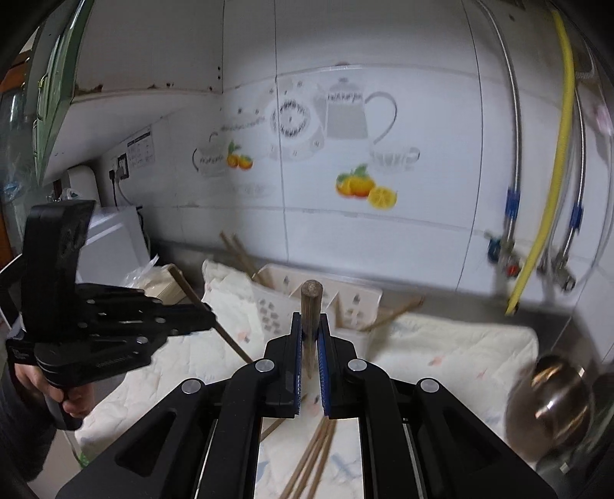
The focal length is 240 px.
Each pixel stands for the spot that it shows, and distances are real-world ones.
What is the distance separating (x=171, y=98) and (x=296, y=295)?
1.387ft

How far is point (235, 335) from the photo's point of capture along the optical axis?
1.452 ft

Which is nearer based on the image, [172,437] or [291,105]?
[172,437]

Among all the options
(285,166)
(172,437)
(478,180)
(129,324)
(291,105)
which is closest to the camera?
(172,437)

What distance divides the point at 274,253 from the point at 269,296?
0.158m

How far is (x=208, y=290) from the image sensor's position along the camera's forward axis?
54.0 cm

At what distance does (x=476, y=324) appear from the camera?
33.6cm

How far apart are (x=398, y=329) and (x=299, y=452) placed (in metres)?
0.269

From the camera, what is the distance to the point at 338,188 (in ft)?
1.216

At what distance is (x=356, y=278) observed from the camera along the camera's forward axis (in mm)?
417

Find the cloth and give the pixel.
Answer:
(441, 346)

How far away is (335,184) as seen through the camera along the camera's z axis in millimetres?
370

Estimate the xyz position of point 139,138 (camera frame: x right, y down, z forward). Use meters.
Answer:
(-0.498, -0.367, 0.504)

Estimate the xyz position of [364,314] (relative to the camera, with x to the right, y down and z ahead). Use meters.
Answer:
(0.089, 0.082, 0.347)

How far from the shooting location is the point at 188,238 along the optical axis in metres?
0.587

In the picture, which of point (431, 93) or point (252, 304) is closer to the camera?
point (431, 93)

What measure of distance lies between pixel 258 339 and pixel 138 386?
0.859ft

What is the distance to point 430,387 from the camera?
5.9cm
